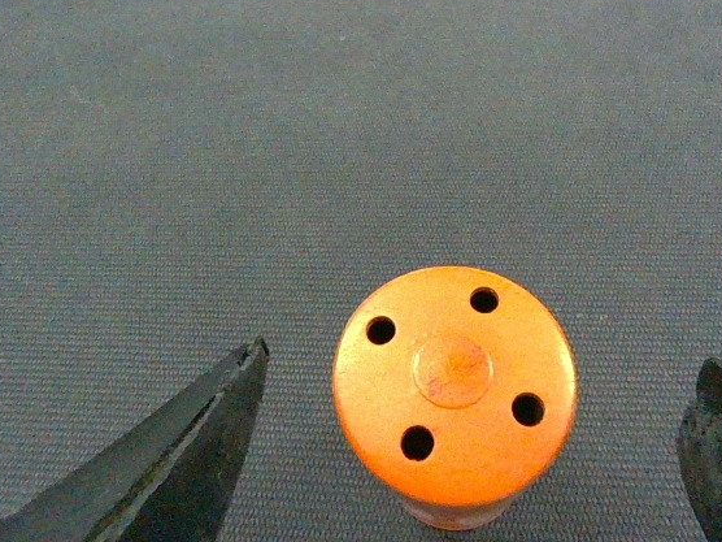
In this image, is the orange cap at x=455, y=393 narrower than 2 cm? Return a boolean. False
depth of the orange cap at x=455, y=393 3.6 in.
